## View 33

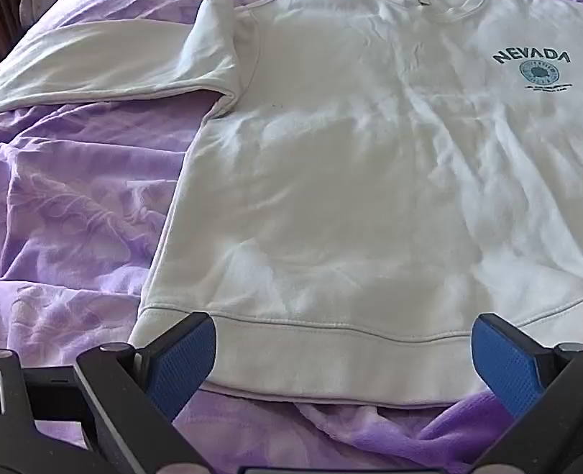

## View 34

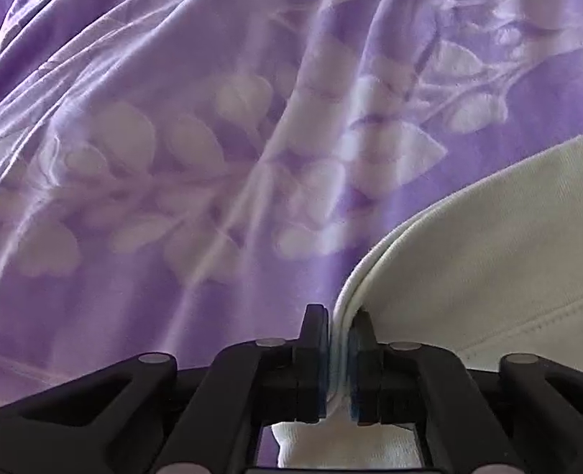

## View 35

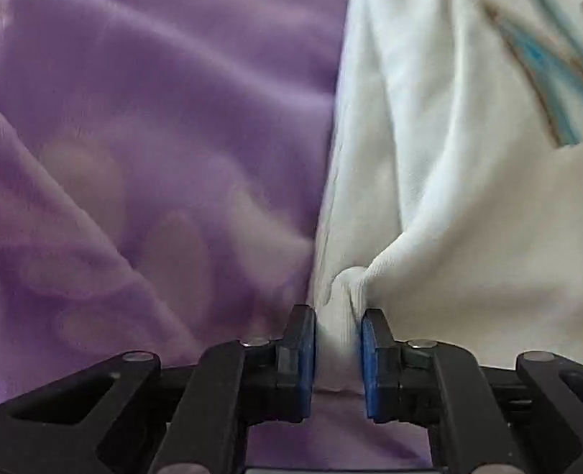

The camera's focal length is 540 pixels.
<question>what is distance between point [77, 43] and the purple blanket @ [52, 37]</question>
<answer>0.8 cm</answer>
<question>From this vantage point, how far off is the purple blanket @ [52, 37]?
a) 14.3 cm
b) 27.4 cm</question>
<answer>a</answer>
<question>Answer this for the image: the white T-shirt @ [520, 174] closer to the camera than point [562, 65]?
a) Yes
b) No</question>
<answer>a</answer>
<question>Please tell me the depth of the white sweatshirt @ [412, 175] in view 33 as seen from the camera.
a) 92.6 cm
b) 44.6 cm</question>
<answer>b</answer>
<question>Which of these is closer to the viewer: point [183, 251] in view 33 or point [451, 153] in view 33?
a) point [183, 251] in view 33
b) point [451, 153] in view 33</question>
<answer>a</answer>
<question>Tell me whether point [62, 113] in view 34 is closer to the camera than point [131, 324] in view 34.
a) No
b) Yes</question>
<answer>a</answer>
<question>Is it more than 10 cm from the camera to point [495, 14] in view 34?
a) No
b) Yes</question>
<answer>b</answer>
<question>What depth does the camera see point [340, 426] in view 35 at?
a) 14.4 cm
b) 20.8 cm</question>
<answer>a</answer>
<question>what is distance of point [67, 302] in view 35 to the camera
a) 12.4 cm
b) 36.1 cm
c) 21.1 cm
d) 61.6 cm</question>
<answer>a</answer>
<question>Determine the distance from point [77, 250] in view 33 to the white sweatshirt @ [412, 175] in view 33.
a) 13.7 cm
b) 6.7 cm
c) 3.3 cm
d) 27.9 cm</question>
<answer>d</answer>
